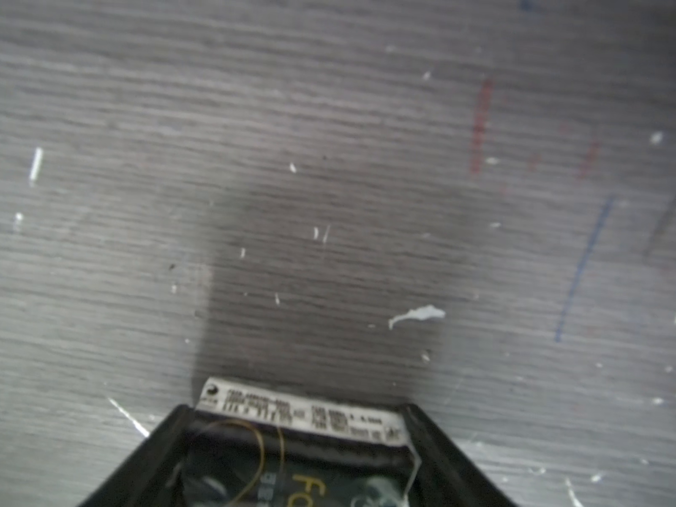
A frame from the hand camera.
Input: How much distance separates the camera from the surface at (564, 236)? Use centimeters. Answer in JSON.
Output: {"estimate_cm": 7.8}
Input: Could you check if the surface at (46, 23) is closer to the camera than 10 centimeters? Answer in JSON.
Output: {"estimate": true}
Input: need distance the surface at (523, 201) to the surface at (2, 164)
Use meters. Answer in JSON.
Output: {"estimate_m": 0.134}
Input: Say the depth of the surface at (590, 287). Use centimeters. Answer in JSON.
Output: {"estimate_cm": 8.3}
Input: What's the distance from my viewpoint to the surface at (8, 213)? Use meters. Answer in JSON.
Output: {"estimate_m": 0.069}
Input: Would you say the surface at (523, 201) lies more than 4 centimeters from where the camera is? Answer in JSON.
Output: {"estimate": true}
